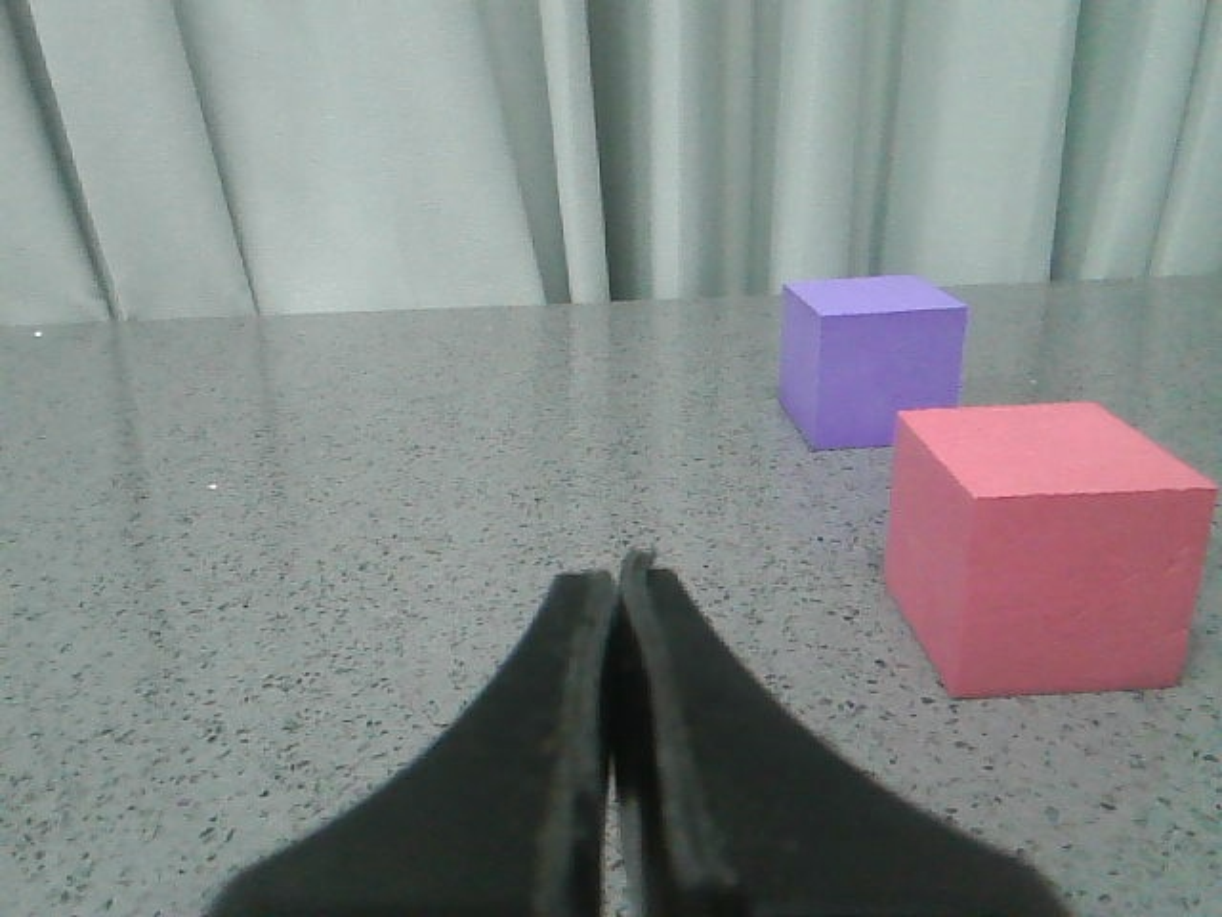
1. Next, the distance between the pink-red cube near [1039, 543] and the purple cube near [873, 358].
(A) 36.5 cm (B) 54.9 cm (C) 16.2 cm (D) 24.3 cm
C
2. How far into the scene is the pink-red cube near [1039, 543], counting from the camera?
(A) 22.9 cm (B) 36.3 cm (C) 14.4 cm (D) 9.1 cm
A
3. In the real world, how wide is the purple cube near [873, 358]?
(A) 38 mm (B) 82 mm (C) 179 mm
B
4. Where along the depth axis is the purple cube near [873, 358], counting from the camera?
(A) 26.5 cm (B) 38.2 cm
B
